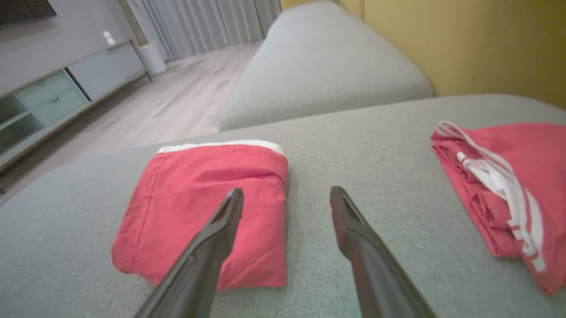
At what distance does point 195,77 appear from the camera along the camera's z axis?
2339 mm

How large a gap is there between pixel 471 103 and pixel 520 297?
313mm

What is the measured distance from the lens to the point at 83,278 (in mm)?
227

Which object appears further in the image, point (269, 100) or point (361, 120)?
point (269, 100)

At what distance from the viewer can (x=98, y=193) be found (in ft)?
1.128

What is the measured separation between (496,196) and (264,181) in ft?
0.659

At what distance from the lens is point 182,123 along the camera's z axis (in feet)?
4.869

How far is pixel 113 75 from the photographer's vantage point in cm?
217.2

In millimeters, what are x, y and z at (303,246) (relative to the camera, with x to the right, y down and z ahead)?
(18, 64, 198)

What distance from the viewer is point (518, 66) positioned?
384mm

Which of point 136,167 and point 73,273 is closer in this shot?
point 73,273

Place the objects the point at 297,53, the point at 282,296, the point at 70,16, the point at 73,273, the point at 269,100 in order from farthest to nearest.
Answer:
the point at 70,16, the point at 297,53, the point at 269,100, the point at 73,273, the point at 282,296

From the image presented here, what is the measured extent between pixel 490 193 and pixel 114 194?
45.8 centimetres

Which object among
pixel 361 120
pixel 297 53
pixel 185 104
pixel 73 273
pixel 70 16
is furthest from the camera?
pixel 70 16

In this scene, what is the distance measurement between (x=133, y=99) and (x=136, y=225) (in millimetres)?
2635

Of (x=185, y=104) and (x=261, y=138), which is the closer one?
(x=261, y=138)

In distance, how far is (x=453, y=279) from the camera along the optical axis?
0.517 ft

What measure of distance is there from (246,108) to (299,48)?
395 millimetres

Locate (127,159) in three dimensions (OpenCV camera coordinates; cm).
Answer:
(-30.7, -3.4, 42.4)

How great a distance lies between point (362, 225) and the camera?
81 millimetres

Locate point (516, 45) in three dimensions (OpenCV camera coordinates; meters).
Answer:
(0.422, -0.238, 0.366)

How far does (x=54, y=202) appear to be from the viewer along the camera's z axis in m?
0.362

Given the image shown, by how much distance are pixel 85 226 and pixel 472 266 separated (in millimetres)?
433
